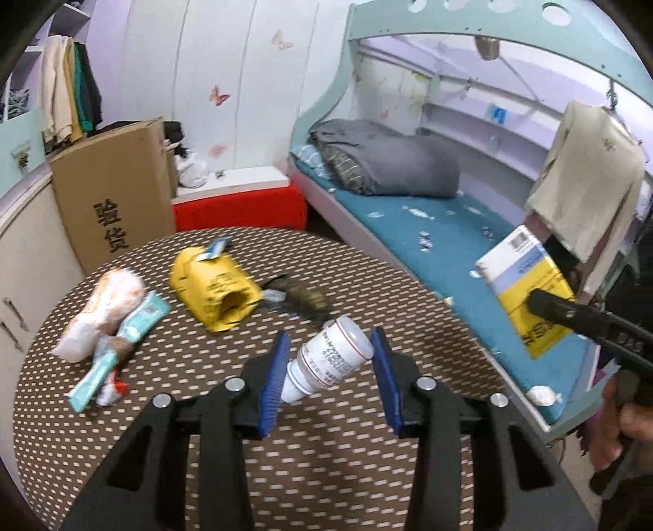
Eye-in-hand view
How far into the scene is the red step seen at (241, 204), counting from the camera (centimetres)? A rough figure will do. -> 128
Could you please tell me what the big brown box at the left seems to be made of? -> Cardboard
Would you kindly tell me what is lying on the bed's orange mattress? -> The mattress is actually blue-teal; grey bedding lies on it.
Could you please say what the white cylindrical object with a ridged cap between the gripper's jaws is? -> It is a small white bottle with a printed label.
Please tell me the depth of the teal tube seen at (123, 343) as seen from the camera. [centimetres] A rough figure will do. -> 16
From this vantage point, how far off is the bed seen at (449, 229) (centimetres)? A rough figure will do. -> 112
